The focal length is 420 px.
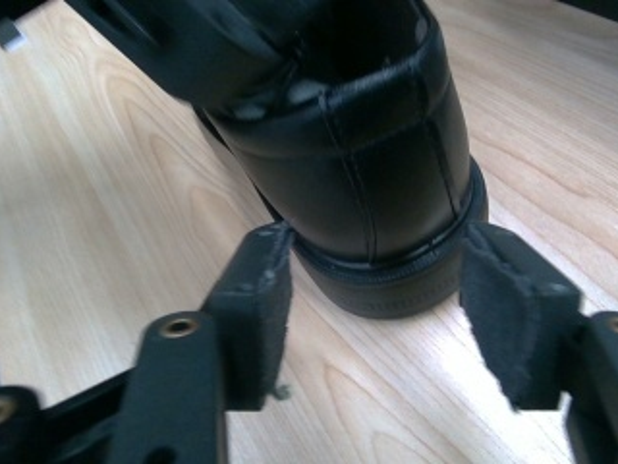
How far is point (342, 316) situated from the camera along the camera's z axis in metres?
0.17

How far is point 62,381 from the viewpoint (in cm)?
20.1

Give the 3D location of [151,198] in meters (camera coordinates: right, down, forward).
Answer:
(-0.088, -0.019, 0.244)

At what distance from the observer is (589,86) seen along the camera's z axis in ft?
0.64

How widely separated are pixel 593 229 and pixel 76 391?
234 mm

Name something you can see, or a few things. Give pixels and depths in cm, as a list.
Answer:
- heel block (389, 281): 13.9 cm

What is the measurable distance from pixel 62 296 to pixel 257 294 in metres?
0.20

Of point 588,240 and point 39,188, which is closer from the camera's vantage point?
point 588,240

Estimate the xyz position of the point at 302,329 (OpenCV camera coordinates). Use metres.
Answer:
(-0.002, 0.041, 0.178)

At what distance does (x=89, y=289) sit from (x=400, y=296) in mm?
164

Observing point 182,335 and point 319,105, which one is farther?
point 319,105

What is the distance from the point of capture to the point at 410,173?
0.373 ft

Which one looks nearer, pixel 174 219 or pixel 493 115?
pixel 493 115

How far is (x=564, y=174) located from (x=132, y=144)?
0.808 feet

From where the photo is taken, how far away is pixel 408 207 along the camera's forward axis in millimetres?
121

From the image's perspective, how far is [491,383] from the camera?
14.5cm

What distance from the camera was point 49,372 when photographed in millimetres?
206

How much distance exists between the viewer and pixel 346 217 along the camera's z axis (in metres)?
0.12
